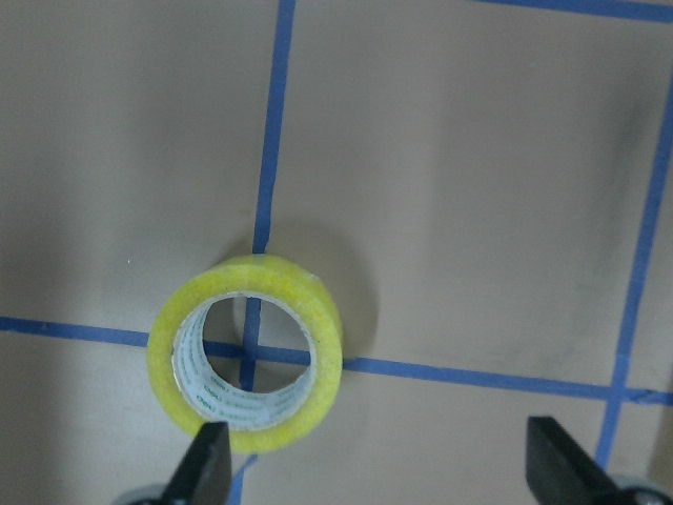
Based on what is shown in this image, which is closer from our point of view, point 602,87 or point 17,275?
point 602,87

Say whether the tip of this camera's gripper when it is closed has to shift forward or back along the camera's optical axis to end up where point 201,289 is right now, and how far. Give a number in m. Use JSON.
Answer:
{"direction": "forward", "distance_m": 0.105}

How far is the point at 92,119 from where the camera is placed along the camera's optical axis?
0.304 metres

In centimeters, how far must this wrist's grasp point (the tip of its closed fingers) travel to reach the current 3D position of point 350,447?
18.5

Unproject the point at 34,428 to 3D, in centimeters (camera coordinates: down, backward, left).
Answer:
(12.2, -33.6, 21.0)

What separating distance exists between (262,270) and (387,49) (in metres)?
0.152

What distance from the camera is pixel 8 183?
0.311 meters

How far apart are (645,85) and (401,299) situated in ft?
0.644

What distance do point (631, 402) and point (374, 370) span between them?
170 mm

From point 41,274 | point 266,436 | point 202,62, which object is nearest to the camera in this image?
point 266,436

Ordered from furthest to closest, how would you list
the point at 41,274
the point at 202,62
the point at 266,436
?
the point at 41,274
the point at 202,62
the point at 266,436

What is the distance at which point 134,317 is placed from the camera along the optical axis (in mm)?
322

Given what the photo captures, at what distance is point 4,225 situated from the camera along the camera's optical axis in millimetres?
315

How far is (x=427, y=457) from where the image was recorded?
32.9 centimetres

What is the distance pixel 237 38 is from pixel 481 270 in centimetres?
20.8

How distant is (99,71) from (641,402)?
0.405m

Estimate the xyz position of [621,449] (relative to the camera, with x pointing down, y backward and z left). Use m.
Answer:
(0.132, -0.324, -0.189)

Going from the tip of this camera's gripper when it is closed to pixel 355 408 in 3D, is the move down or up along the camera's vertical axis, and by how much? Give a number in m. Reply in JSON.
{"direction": "down", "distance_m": 0.046}

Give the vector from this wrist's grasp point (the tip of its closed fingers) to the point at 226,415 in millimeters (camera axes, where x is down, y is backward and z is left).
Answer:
(38, -128, 78)

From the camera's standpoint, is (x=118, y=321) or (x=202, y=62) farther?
(x=118, y=321)

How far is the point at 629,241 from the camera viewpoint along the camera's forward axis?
1.004 feet

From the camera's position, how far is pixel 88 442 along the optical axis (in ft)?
1.101

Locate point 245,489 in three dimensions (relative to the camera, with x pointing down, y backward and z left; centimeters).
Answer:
(16.4, -33.7, 6.4)

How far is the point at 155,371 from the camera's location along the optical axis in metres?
0.269

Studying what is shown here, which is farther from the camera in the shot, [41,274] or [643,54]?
[41,274]

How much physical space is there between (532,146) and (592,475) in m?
0.229

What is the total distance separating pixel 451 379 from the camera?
1.053ft
